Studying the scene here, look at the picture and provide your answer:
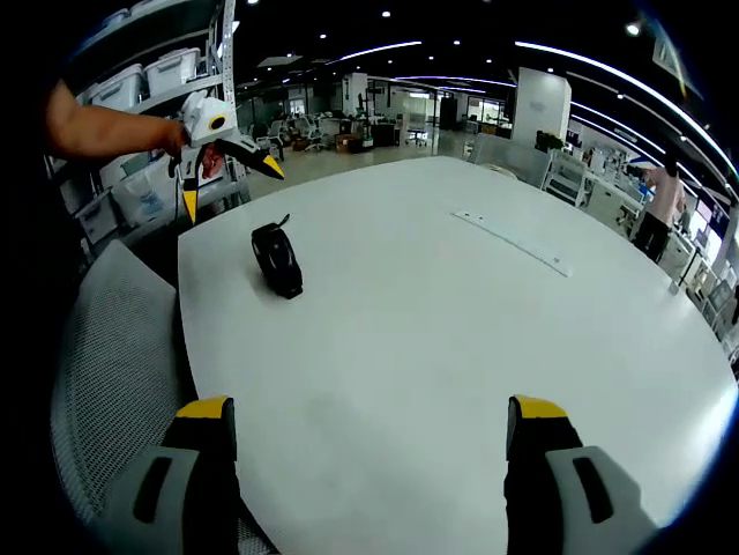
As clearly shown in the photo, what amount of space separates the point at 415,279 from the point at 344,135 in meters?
4.919

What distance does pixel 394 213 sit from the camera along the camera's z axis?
0.530 meters

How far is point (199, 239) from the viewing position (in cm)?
47.6

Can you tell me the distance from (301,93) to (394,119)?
2.432 meters

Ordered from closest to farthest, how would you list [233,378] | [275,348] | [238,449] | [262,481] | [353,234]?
[262,481] → [238,449] → [233,378] → [275,348] → [353,234]

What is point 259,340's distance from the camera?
278mm

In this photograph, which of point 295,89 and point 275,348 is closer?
point 275,348

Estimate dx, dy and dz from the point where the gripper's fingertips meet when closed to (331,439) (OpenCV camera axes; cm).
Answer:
(-4.2, 8.2, 6.9)

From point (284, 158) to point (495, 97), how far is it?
5.285 m

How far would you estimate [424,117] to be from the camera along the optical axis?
4868 millimetres

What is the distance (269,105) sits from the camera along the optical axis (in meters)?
4.158

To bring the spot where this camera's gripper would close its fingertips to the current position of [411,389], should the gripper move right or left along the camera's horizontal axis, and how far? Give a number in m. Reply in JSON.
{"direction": "right", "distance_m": 0.037}

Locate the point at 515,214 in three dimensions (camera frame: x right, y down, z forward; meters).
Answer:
(0.390, -0.196, 0.562)

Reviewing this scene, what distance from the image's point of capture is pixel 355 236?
454mm

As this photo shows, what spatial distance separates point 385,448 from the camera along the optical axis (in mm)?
189

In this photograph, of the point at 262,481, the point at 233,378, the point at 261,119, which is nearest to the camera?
the point at 262,481

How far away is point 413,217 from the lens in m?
0.515

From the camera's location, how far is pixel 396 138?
15.221 feet

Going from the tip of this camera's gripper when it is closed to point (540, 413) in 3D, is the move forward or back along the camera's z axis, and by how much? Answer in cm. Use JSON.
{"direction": "back", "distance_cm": 4.7}

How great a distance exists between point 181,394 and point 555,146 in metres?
4.731

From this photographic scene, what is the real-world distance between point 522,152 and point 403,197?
89.2 centimetres

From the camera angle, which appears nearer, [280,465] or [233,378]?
[280,465]

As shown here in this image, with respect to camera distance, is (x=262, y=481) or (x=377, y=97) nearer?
(x=262, y=481)

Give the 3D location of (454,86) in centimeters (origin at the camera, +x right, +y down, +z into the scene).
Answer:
(212.2, -516.2, 444.9)

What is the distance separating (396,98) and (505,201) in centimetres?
578.6

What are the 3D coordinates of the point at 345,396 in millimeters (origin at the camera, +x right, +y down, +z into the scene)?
(-27, 111, 230)

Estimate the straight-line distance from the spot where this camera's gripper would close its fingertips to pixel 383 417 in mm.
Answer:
109
